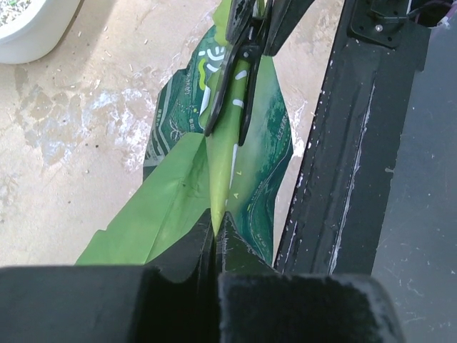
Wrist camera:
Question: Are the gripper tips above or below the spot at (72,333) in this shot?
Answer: above

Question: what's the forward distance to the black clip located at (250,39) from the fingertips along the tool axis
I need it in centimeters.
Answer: about 5 centimeters

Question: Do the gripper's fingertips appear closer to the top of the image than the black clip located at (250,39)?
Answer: no

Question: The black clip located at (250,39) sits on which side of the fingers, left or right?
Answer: right

